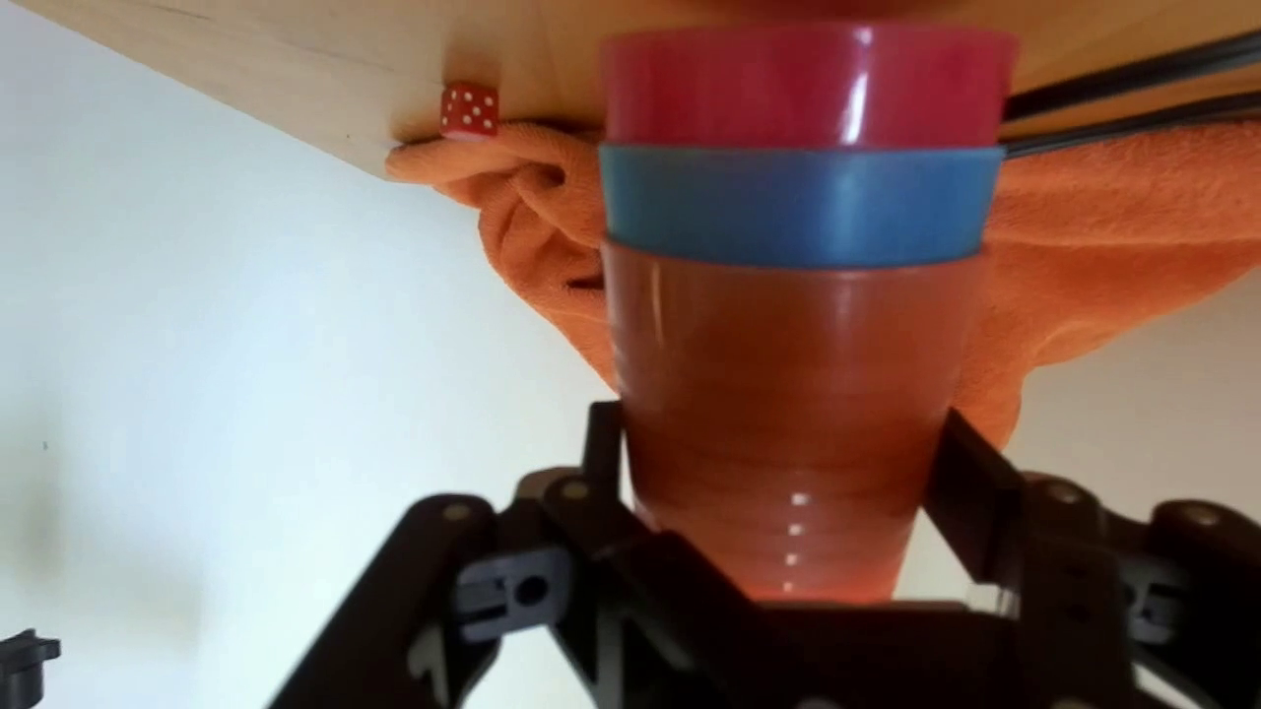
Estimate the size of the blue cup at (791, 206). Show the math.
True span ≈ 6.4 cm
Edge pixels: (606, 205), (988, 209)
Apparent span = √((988 - 606)² + (209 - 205)²) = 382 px
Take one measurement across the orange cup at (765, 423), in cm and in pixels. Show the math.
True span ≈ 6.0 cm
Edge pixels: (624, 419), (940, 429)
Apparent span = √((940 - 624)² + (429 - 419)²) = 316 px
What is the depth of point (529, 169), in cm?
31.0
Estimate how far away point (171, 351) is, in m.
0.562
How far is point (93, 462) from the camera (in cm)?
58.1
